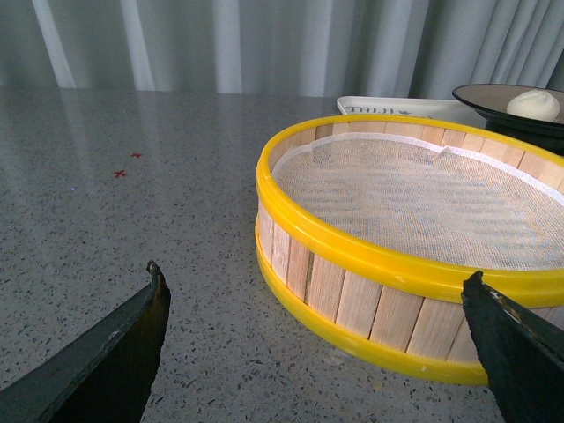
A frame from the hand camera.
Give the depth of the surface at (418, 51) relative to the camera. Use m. about 0.645 metres
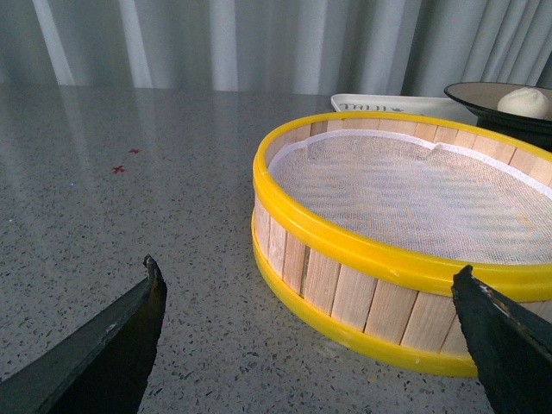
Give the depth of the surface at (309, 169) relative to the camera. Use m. about 0.298 metres
